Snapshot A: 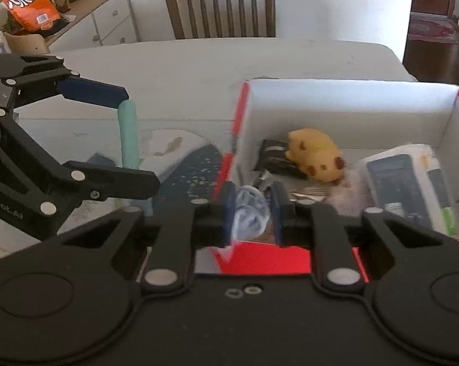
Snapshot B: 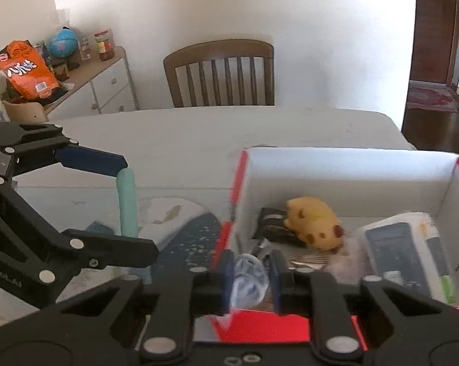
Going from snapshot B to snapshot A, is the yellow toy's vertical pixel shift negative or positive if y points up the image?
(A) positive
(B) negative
A
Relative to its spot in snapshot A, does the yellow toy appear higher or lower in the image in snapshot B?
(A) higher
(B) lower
B
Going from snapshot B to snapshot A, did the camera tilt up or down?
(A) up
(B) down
B
